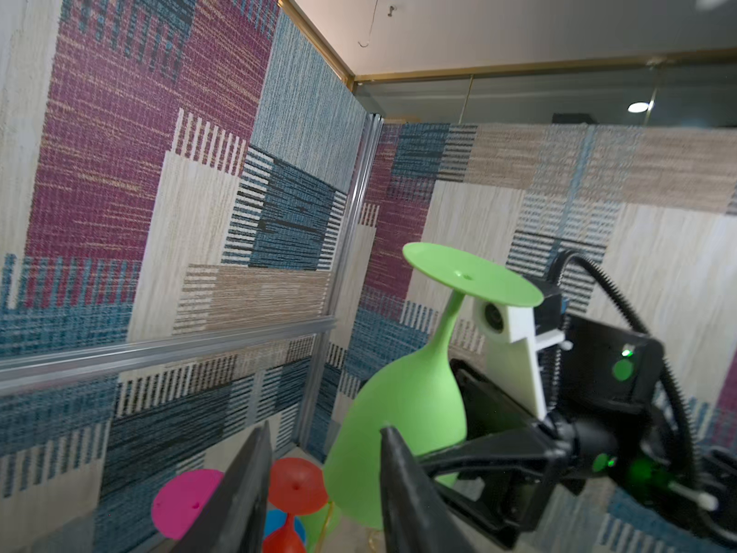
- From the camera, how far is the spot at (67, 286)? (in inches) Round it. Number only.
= 14
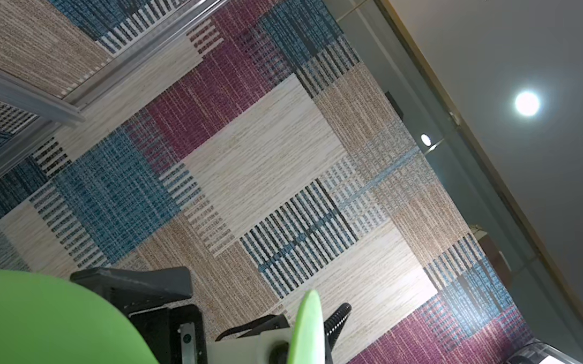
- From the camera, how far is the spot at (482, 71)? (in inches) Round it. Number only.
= 88
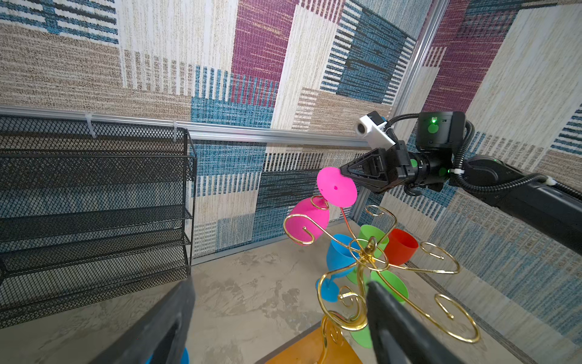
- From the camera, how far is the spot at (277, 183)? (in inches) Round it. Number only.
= 28
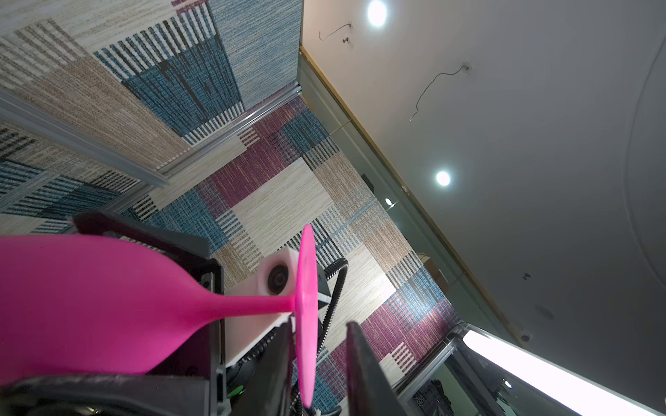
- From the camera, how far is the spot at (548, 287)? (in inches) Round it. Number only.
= 76
